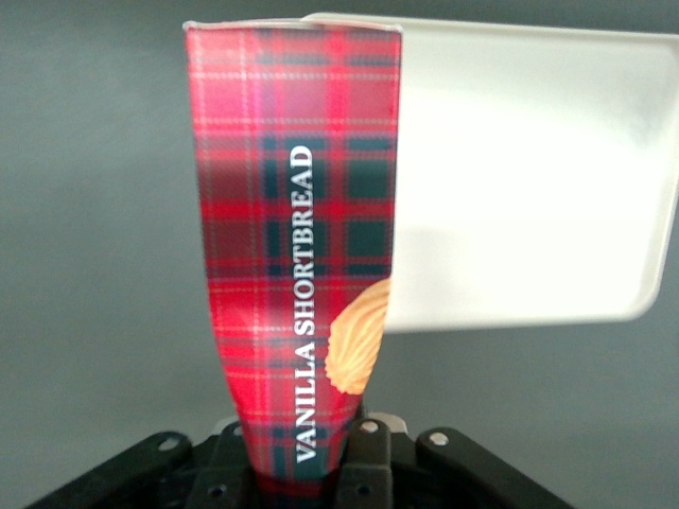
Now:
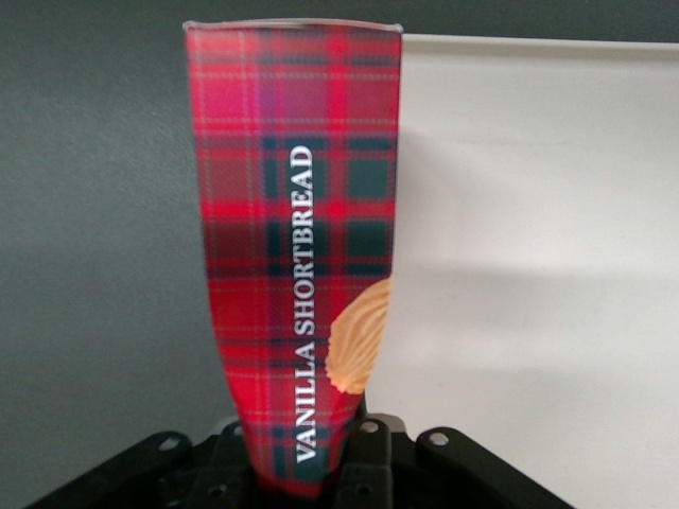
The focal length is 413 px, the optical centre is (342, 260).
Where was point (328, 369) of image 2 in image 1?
moved
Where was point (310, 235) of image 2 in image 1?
moved
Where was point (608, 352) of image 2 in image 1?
[494, 220]
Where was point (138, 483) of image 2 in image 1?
on the gripper
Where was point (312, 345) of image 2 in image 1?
moved
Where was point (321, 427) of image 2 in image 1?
moved
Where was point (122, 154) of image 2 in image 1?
hidden
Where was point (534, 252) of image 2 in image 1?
[451, 158]
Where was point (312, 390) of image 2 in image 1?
moved
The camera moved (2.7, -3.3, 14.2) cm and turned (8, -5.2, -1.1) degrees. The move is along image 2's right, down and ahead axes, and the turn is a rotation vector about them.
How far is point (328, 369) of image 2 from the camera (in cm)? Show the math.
Same point in image 1: it moved, so can't triangulate
Estimated depth: about 9.5 cm
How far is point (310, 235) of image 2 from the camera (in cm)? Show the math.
Same point in image 1: it moved, so can't triangulate
Estimated depth: about 8.8 cm
